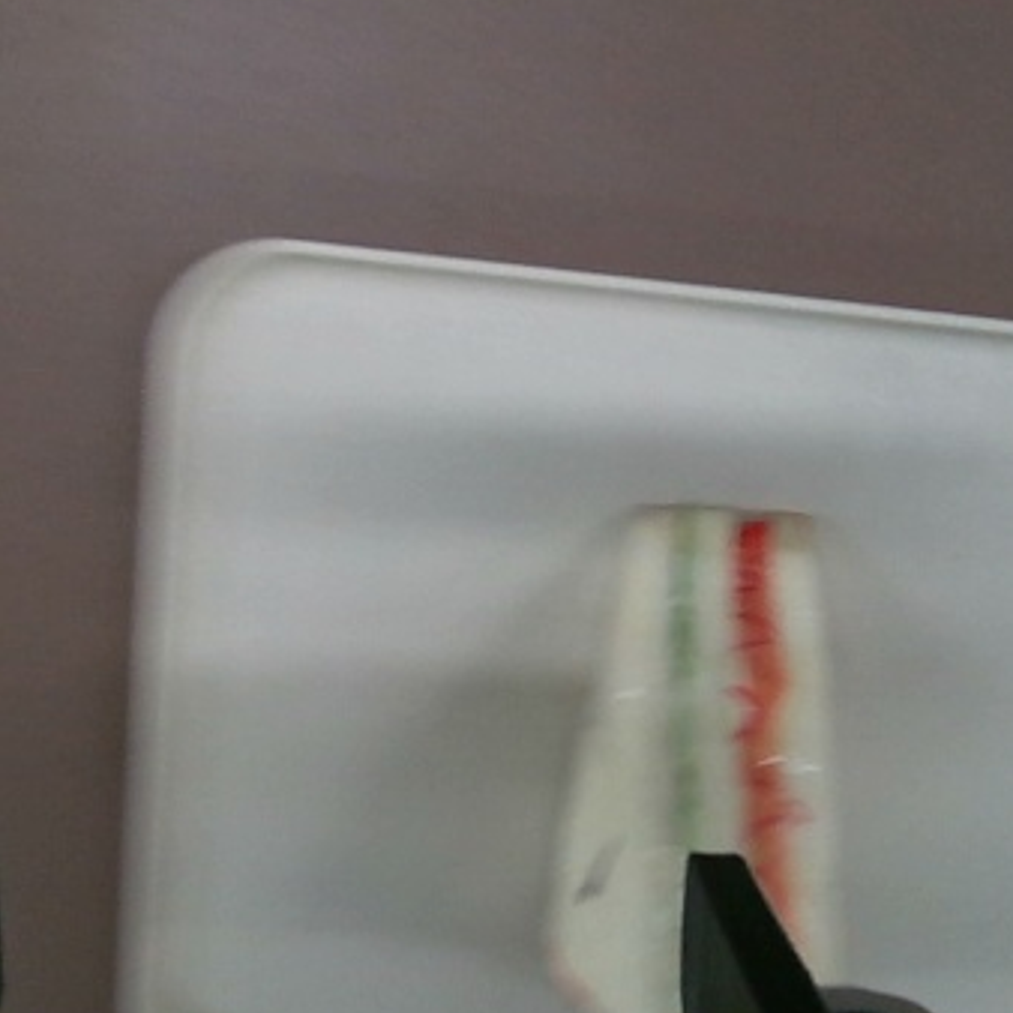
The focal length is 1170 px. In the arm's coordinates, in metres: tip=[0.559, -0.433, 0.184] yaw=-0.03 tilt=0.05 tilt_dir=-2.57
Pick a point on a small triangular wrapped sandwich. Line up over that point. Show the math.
Small triangular wrapped sandwich: at (702, 750)
Where the gripper would land: (415, 562)
Gap right in the image: about 0.079 m
Gap up in the image: about -0.049 m
Image right, in the arm's axes = (cos(yaw), sin(yaw)) = (cos(-0.03), sin(-0.03)) = (1.000, -0.030)
Image up, in the arm's axes = (-sin(yaw), cos(yaw)) = (0.030, 1.000)
Move = gap right * image right + gap up * image up = 0.079 * (1.000, -0.030) + (-0.049) * (0.030, 1.000) = (0.078, -0.051) m
Target = tip + move = (0.559, -0.433) + (0.078, -0.051) = (0.637, -0.484) m
Distance to move = sqrt(0.078^2 + (-0.051)^2) = 0.093 m
Lined up to begin with (within 0.02 m)? 0.093 >= 0.02, so no
